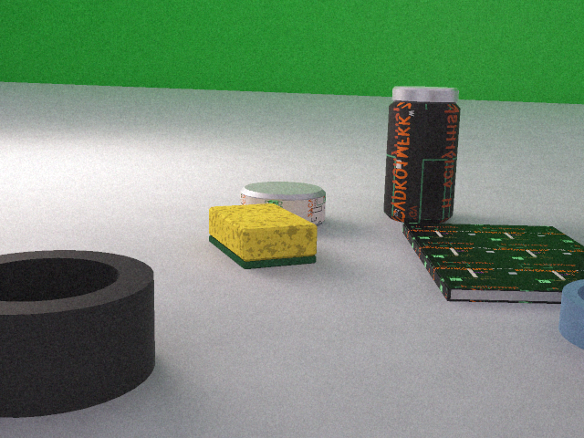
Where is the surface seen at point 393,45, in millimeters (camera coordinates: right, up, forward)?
(502, 857, 3630)

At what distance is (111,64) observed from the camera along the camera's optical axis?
415.0cm

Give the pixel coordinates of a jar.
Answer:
(422, 154)

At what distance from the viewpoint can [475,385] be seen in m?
0.37

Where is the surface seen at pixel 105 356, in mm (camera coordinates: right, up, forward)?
(-86, -63, 339)

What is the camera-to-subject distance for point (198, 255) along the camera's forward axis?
0.60 m

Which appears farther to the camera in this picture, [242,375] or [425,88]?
[425,88]

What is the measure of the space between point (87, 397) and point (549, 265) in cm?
37.2

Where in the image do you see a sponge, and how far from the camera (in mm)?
(262, 235), 566 mm

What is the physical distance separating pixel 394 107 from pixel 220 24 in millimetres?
3329

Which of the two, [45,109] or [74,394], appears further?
[45,109]

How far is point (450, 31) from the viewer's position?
3.53m

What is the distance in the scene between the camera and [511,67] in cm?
347.4

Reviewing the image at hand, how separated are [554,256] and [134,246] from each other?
1.138ft

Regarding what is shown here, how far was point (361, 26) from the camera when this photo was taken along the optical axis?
3.66m

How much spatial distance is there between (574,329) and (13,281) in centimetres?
31.9

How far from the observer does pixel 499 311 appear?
0.48 metres

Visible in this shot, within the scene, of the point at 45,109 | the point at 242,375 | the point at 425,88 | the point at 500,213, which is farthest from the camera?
the point at 45,109

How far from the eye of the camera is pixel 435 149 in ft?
2.38
